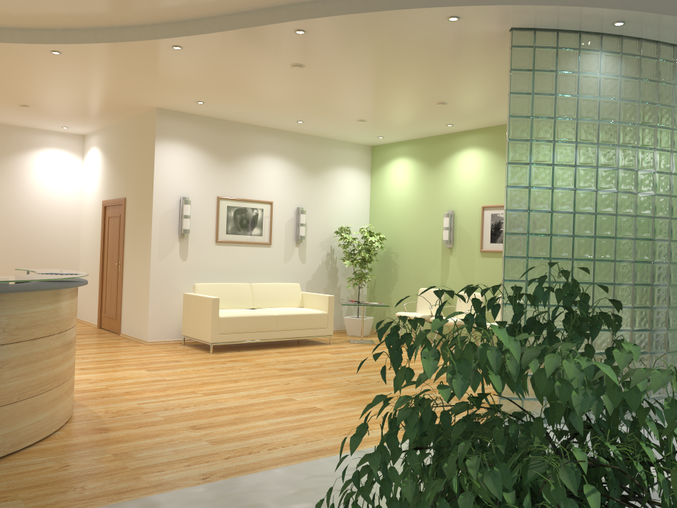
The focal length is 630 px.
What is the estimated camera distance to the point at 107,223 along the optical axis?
33.8ft

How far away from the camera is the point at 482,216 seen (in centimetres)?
949

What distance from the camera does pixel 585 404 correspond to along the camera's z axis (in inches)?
19.3

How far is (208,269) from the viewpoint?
9456 mm

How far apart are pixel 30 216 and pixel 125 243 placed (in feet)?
7.89

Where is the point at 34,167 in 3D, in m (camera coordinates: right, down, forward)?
(-5.25, -1.49, 10.85)

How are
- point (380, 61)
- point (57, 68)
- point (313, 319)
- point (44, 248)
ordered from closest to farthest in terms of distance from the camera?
point (380, 61) → point (57, 68) → point (313, 319) → point (44, 248)

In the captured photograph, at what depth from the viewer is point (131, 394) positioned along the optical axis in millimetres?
5869

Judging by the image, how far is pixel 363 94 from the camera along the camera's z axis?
25.6 ft

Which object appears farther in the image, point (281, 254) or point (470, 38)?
point (281, 254)

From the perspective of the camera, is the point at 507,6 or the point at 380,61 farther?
the point at 380,61

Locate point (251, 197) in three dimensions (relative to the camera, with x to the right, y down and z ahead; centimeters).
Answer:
(-137, -88, 989)

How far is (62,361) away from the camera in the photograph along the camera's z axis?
4.66 meters

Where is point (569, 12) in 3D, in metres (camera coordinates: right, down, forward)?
(1.83, -1.91, 5.02)

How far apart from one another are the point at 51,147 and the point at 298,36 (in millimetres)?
7014

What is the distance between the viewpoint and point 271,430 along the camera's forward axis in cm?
488

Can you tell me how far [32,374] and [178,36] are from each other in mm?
3337

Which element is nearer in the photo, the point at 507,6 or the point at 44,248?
the point at 507,6

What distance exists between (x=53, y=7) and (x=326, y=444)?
177 inches

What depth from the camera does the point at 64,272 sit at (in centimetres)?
529

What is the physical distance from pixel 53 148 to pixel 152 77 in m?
4.67

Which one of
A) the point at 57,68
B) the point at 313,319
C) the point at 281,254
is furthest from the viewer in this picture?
the point at 281,254

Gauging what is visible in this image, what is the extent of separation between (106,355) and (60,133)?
5.07 meters
